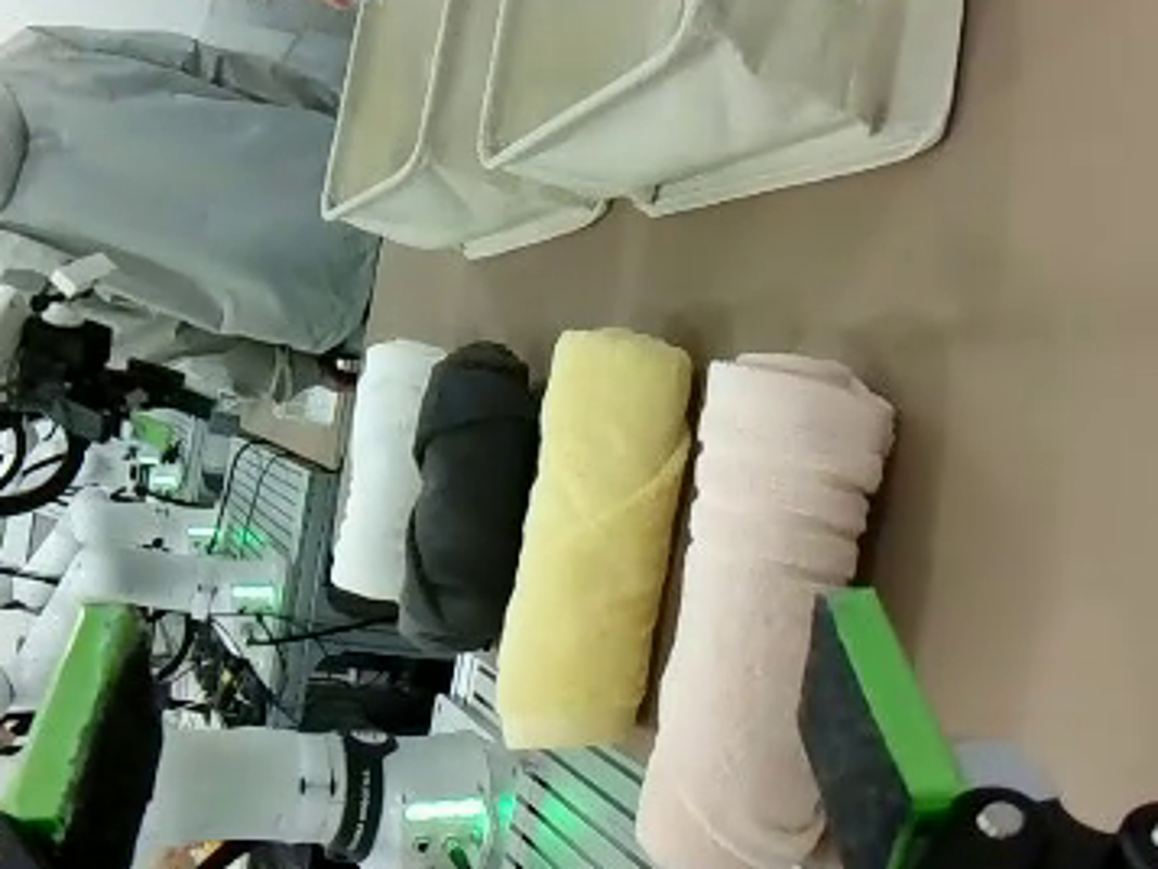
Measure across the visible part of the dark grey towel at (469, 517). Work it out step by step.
Actual size ≈ 21.3 cm
Edges: (456, 653), (486, 343)
Size in the image = √((486 - 456)² + (653 - 343)²) = 311 px
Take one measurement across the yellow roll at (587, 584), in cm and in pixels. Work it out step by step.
Actual size ≈ 21.8 cm
Edges: (559, 748), (632, 337)
Size in the image = √((632 - 559)² + (748 - 337)²) = 417 px
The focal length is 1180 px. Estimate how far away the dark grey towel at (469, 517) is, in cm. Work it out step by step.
Distance = focal length · actual size / size in the image = 1180 · 21.3 / 311 = 80.8 cm
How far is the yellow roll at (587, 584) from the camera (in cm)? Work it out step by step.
Distance = focal length · actual size / size in the image = 1180 · 21.8 / 417 = 61.7 cm
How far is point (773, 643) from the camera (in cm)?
43.2
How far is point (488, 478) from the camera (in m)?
0.775
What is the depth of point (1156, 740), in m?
0.322
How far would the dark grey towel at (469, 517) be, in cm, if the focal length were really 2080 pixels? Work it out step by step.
Distance = focal length · actual size / size in the image = 2080 · 21.3 / 311 = 142.5 cm
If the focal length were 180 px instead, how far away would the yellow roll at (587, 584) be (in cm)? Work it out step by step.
Distance = focal length · actual size / size in the image = 180 · 21.8 / 417 = 9.4 cm
